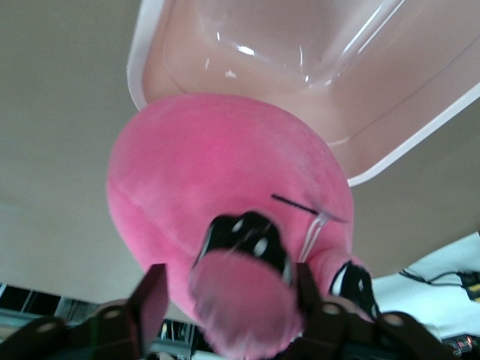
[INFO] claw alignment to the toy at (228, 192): 0 centimetres left, 4 centimetres up
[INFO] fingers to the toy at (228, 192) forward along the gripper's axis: 3 centimetres
